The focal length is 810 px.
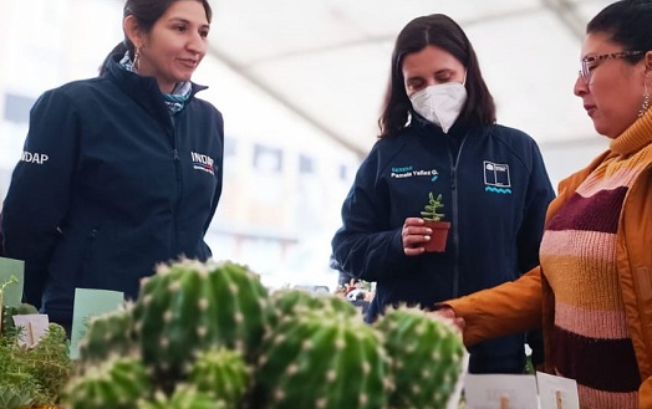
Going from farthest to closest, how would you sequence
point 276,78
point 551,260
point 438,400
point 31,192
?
1. point 276,78
2. point 31,192
3. point 551,260
4. point 438,400

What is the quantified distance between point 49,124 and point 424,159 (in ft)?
3.42

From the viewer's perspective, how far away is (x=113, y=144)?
2.25 m

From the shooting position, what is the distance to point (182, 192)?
232cm

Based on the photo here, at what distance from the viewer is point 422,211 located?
222 centimetres

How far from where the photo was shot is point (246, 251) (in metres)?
8.05

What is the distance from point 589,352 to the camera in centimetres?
167

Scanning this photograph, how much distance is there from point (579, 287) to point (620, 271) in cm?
12

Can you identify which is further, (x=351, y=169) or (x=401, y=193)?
(x=351, y=169)

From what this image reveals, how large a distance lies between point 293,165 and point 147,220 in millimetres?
6427

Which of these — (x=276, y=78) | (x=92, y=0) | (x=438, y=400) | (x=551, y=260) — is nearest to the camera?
(x=438, y=400)

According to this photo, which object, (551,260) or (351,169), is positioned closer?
(551,260)

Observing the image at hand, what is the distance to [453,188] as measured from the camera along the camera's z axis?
224cm

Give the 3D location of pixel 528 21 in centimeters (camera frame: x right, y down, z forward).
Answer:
(168, -152, 667)

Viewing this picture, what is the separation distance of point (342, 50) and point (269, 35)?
0.72m

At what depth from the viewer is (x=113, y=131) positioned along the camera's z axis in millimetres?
2260

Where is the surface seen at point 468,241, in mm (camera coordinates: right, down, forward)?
(392, 103, 2201)

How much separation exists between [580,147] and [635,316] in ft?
20.5

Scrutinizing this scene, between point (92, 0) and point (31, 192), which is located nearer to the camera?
point (31, 192)

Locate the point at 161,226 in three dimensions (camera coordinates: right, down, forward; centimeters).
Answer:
(-46, 6, 225)

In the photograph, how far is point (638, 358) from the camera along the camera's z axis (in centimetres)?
158

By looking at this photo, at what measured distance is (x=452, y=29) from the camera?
229 cm

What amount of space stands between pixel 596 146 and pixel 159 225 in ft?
19.6
